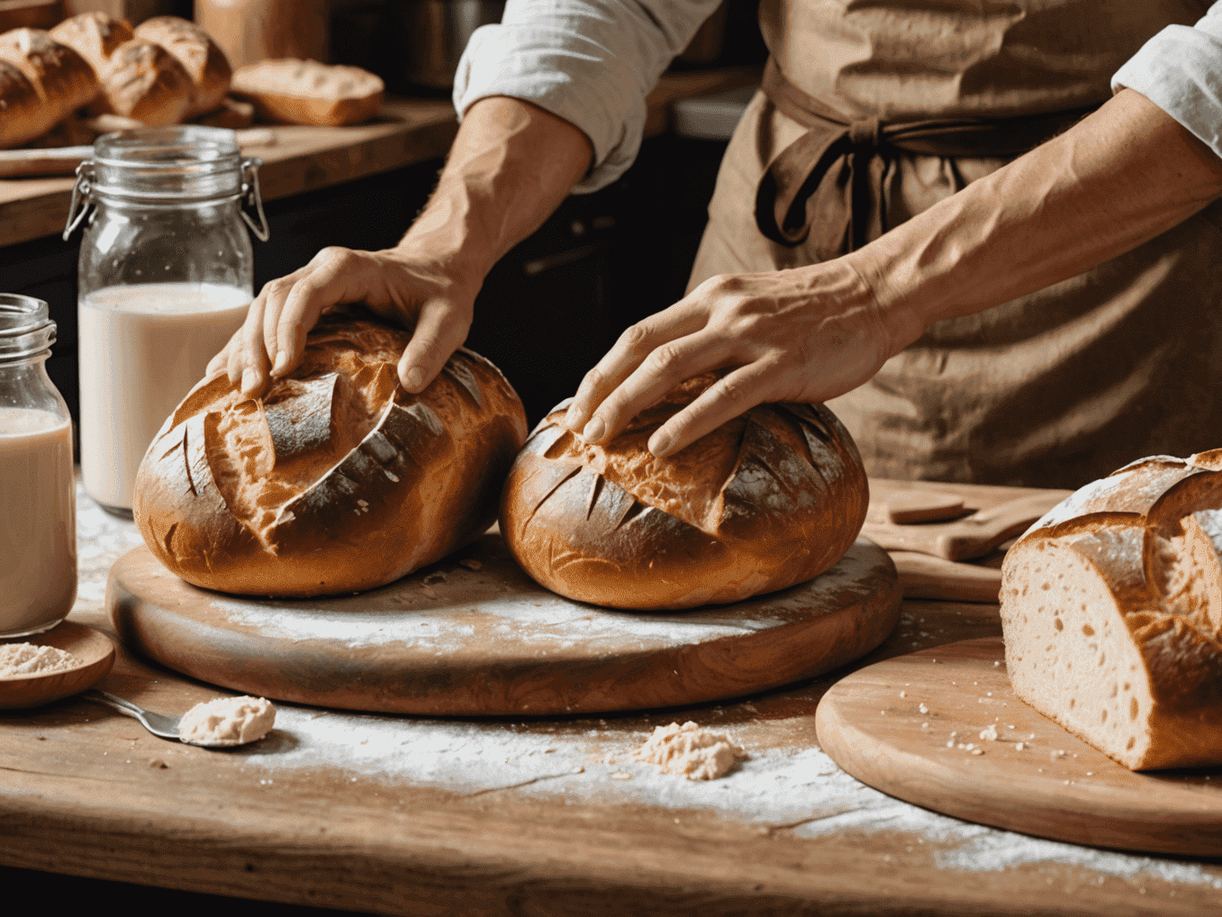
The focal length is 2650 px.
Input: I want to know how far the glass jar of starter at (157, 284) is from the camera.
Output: It's 166 cm away.
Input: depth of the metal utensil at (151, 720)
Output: It's 134 cm away.
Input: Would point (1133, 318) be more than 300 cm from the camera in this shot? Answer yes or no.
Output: no
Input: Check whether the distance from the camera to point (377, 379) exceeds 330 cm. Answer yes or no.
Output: no
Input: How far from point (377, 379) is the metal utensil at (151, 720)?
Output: My estimate is 24 cm.
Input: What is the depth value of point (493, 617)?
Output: I'd estimate 141 cm.
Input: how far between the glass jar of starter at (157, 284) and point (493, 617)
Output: Around 38 cm.
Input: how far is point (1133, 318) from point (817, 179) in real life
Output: Roughly 25 cm.
